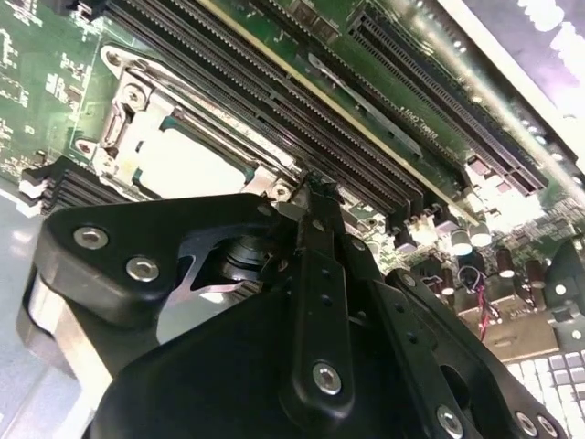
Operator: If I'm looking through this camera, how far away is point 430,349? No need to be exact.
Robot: 8 centimetres
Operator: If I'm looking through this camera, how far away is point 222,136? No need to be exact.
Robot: 15 centimetres
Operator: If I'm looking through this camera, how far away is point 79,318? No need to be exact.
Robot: 7 centimetres
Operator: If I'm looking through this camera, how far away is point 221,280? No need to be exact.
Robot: 11 centimetres
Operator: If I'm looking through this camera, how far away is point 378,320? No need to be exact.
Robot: 9 centimetres
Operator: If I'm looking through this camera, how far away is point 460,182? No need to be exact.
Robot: 13 centimetres
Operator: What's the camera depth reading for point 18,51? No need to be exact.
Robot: 14 centimetres
